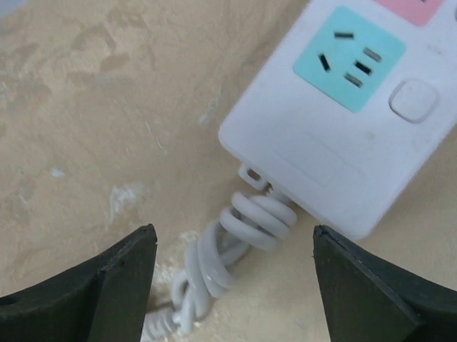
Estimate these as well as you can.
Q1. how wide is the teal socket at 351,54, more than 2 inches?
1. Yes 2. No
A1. 2

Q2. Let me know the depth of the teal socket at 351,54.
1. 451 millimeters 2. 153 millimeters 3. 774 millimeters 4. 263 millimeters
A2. 2

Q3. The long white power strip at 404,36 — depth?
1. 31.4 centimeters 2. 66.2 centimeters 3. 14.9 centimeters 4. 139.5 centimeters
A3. 3

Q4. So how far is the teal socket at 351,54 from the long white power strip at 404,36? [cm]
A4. 2.2 centimeters

